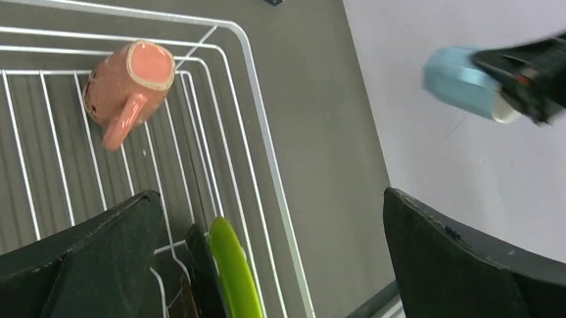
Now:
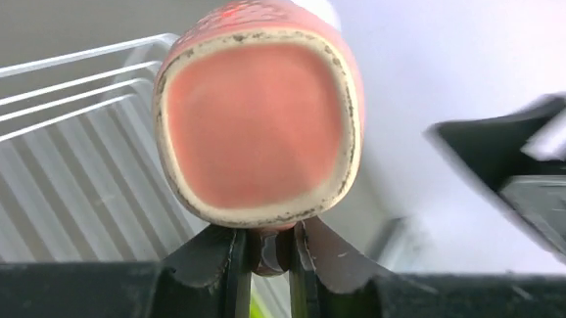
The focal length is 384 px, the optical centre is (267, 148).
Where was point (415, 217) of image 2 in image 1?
hidden
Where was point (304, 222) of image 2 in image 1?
on the gripper
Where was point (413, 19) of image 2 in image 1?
hidden
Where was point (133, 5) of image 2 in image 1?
[222, 4]
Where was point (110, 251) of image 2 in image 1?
hidden
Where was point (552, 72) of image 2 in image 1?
out of view
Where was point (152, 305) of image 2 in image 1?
on the gripper
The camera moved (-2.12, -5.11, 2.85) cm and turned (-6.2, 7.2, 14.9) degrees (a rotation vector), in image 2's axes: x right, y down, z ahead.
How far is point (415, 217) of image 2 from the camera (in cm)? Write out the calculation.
Match in image 1: hidden, so can't triangulate
Depth ≈ 80.4 cm
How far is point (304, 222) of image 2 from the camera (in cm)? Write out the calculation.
Match in image 1: it moves with the camera, so can't triangulate
Depth ≈ 10.6 cm
